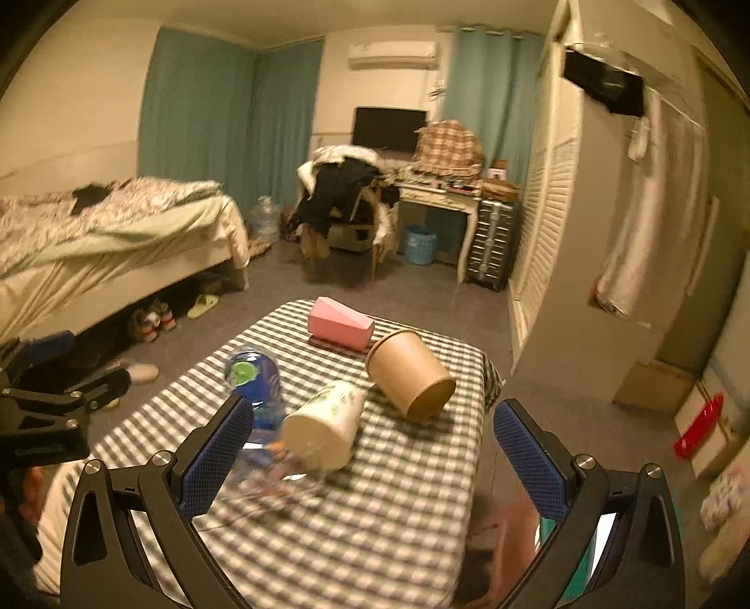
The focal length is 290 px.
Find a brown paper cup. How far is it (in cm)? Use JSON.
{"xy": [410, 377], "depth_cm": 30.9}
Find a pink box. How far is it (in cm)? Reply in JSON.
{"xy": [340, 325], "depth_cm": 43.5}
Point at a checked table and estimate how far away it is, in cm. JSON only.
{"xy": [398, 506], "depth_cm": 22.6}
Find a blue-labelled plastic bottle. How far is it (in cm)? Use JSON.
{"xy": [258, 384], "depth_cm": 27.0}
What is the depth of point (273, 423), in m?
0.248
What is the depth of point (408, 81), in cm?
205.2
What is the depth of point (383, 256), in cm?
231.6
